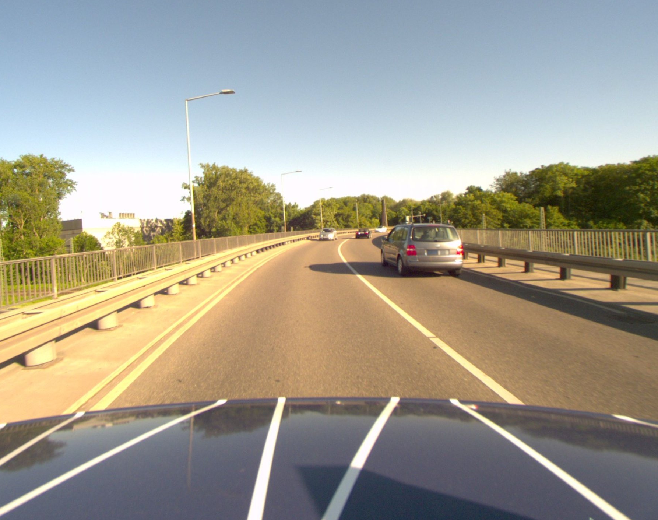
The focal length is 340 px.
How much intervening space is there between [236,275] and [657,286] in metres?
10.0

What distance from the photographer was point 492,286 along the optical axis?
967 cm

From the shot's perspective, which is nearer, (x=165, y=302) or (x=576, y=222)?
(x=165, y=302)

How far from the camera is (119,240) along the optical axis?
72926 mm

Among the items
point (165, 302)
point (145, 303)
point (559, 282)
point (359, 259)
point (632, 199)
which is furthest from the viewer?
point (632, 199)

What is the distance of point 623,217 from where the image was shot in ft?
287

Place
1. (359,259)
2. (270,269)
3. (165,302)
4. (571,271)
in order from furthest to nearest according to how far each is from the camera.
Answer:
(359,259), (270,269), (571,271), (165,302)

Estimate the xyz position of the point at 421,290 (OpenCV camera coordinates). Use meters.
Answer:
(2.22, 0.74, 8.95)

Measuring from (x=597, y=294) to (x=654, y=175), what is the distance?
101m

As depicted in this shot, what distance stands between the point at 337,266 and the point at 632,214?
98438 mm

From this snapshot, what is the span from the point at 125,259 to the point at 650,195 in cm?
10761

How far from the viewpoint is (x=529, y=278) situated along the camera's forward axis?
1007cm

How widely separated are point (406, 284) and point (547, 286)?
320cm

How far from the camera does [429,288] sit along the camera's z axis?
9.22m

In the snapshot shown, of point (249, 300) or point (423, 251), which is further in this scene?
point (423, 251)

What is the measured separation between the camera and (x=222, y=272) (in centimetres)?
1152

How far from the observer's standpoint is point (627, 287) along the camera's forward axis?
843cm

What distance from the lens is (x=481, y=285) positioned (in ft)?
31.9

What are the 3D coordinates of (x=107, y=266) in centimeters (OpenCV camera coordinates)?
(-649, 20, 898)

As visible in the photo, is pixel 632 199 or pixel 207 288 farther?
pixel 632 199

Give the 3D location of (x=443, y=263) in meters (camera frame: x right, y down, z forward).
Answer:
(2.71, 0.07, 8.79)

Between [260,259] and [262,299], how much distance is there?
8889 millimetres

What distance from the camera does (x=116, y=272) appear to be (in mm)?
9373
